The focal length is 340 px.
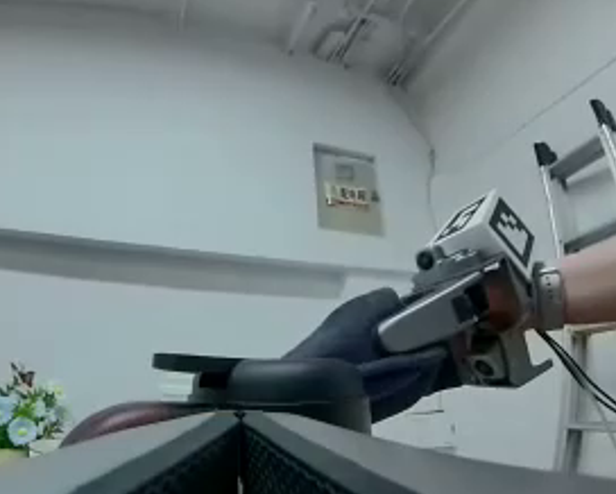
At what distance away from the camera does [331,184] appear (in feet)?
7.039

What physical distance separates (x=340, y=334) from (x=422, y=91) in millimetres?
2966

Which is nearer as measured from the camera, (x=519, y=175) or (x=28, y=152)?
(x=28, y=152)

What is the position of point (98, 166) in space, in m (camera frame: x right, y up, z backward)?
(-1.062, 0.423, -1.516)

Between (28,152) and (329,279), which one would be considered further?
(329,279)

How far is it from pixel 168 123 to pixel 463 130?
1.960m

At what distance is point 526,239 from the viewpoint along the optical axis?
29.4 cm

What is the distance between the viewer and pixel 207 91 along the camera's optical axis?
1.945 metres

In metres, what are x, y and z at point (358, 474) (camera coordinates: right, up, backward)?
(0.014, -0.053, -0.073)

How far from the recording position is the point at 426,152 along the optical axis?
8.778 feet

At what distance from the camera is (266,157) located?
1986 millimetres

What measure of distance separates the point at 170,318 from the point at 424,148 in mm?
2258

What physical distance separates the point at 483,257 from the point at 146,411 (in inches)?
10.82

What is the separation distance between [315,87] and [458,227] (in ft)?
7.696

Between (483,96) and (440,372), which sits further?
(483,96)

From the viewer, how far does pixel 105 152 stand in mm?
1552

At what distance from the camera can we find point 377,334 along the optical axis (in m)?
0.229

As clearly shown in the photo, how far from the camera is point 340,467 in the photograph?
2.99 inches

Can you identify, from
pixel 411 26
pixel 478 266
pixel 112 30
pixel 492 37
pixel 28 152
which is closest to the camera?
pixel 478 266

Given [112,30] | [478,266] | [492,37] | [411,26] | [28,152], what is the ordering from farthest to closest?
[411,26], [492,37], [112,30], [28,152], [478,266]

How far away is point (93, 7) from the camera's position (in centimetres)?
176.3

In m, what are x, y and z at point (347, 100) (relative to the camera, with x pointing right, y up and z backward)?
(0.317, 1.079, -2.460)

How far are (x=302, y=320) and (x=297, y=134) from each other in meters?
1.159
